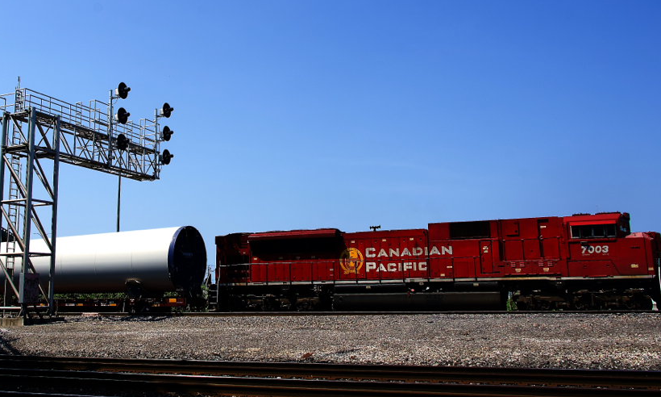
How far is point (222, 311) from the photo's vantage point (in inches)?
967

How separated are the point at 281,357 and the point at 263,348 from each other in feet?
3.92

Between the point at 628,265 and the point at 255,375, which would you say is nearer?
the point at 255,375

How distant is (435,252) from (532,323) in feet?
21.8

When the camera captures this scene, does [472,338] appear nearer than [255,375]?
No

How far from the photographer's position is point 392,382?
8.39 metres

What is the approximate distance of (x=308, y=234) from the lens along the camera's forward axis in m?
23.8

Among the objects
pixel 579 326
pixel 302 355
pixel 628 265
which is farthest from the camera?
pixel 628 265

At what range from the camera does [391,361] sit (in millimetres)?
10900

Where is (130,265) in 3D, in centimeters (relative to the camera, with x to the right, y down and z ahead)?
(-824, 273, 2288)

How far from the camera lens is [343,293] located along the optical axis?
23191 mm

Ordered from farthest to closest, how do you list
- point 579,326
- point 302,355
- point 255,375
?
point 579,326 → point 302,355 → point 255,375

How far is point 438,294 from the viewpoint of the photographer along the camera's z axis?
22.2 meters

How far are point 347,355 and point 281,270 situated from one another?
1243cm

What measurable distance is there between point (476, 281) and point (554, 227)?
341 cm

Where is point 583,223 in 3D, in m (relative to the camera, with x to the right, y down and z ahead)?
(9.05, 0.91, 21.75)

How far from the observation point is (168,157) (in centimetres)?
2531

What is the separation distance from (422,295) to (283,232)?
6192 millimetres

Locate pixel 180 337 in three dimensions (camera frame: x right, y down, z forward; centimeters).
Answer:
(-402, 372, 1506)

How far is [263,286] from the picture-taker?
2397cm

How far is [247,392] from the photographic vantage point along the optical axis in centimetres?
807

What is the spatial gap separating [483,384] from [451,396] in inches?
36.5

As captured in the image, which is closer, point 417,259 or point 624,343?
point 624,343
